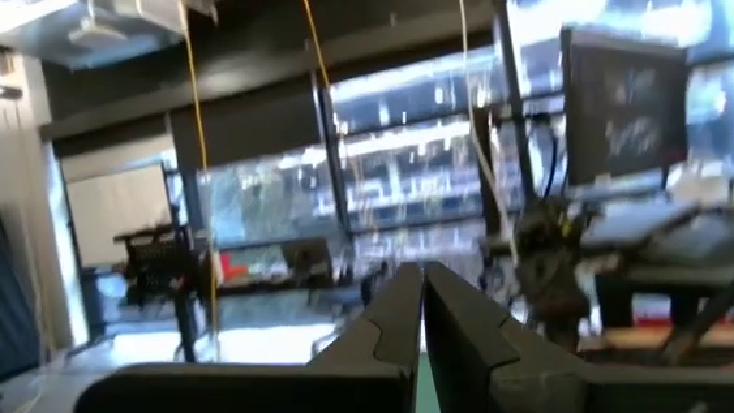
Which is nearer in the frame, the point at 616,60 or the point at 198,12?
the point at 616,60

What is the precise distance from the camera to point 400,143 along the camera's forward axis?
3.247 m

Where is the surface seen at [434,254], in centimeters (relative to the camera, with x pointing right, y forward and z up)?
(52.6, 326.4, -37.4)

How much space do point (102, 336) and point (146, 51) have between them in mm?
2572

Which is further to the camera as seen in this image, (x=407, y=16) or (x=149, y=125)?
(x=149, y=125)

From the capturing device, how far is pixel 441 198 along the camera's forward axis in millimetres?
3213

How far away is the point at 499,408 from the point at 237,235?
383.7cm

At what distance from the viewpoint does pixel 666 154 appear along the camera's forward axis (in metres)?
1.070

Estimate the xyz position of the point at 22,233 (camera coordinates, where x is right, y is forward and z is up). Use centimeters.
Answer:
(-296.6, 368.9, -23.6)

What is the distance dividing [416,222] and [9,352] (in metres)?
3.382

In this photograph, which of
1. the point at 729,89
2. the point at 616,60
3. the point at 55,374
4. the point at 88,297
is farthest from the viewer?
the point at 88,297

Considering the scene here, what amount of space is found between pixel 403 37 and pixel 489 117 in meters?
2.011

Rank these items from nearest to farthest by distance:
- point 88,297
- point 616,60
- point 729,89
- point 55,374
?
point 616,60, point 729,89, point 55,374, point 88,297

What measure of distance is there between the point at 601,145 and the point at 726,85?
246.7cm

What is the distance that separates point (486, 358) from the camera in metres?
0.060

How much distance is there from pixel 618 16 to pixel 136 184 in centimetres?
396.5

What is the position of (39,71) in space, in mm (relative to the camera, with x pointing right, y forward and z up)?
(-3031, 3956, 1256)

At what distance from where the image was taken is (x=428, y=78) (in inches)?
122.67

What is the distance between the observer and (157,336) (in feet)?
12.335

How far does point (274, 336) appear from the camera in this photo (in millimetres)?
3602

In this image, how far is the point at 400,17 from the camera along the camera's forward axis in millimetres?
3041

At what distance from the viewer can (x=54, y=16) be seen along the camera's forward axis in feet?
10.185

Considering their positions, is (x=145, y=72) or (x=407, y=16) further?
(x=145, y=72)
